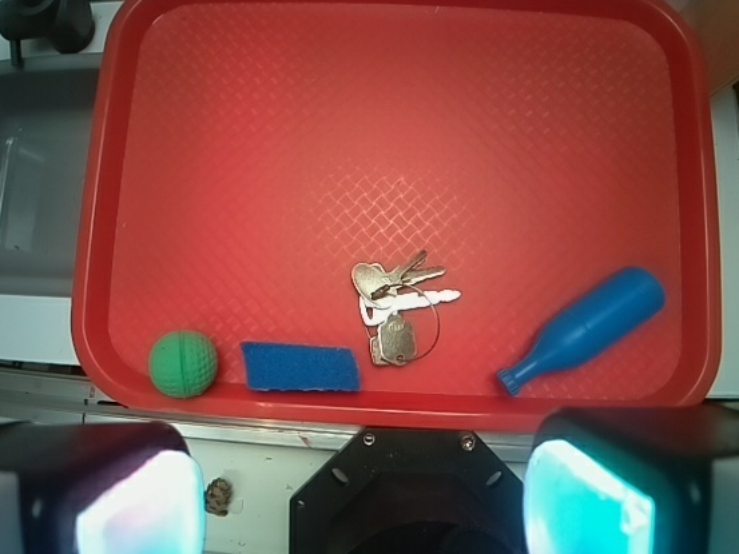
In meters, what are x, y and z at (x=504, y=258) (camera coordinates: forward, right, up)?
(0.292, 0.088, 0.012)

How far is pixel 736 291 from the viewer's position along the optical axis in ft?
0.988

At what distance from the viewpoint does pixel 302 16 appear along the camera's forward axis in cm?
30.8

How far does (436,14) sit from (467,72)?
0.163 ft

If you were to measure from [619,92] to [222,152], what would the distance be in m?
0.279

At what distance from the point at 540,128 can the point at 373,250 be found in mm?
142

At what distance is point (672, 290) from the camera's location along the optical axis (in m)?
0.292

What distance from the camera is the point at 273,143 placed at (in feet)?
0.974

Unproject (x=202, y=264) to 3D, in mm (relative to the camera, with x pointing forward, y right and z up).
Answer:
(286, -110, 8)

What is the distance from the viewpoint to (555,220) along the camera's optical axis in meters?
0.296

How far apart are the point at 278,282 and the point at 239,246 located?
3.6 centimetres

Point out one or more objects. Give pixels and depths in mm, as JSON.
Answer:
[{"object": "green dimpled ball", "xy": [183, 365], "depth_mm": 253}, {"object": "keys", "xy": [398, 305], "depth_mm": 283}, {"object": "blue bottle-shaped toy", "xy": [585, 329], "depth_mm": 264}, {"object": "blue sponge", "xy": [300, 366], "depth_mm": 268}]

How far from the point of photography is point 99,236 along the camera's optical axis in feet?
0.922

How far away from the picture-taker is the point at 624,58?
1.020ft

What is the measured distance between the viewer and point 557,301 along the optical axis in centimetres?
28.8
